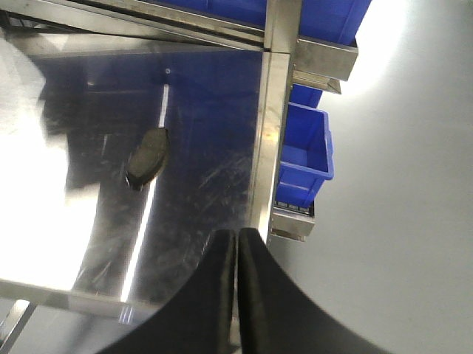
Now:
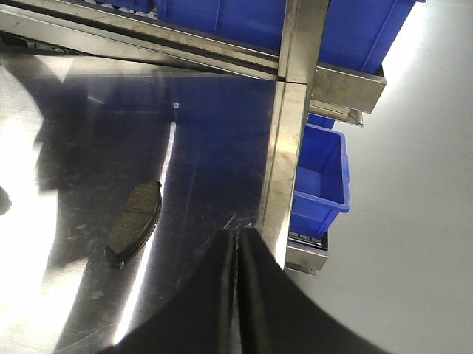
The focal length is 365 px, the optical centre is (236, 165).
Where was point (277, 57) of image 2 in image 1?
[262, 31]
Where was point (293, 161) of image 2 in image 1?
[280, 113]
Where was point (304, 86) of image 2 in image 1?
[288, 55]
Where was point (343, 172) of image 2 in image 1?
[326, 145]
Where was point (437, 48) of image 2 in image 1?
[415, 36]
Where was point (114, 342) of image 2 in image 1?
[141, 237]
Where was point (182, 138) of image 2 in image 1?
[182, 97]
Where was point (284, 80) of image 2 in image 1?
[270, 51]
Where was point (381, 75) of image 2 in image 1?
[355, 46]
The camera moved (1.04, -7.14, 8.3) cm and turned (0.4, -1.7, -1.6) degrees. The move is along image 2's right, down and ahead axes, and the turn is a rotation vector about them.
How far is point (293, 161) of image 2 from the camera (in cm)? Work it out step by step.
Same point in image 1: (280, 113)
Lens distortion: small
Without the rotation = (280, 113) rotated by (-0.4, 1.7, 1.6) degrees = (292, 117)
Disparity in y = 117 - 161 = -44 px
Pixels from centre = 117 - 165 = -48 px
Depth = (focal length · move down - pixels from centre · move ahead) / disparity = (365 · (-7.14) - (-48) · 8.3) / (-44) = (-2606.1 - (-398.4)) / (-44) = -2207.7 / (-44) = 50.2 cm
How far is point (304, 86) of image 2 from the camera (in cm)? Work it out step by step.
Same point in image 1: (288, 55)
Lens distortion: small
Without the rotation = (288, 55) rotated by (-0.4, 1.7, 1.6) degrees = (302, 59)
Disparity in y = 59 - 86 = -27 px
Pixels from centre = 59 - 165 = -106 px
Depth = (focal length · move down - pixels from centre · move ahead) / disparity = (365 · (-7.14) - (-106) · 8.3) / (-27) = (-2606.1 - (-879.8)) / (-27) = -1726.3 / (-27) = 63.9 cm
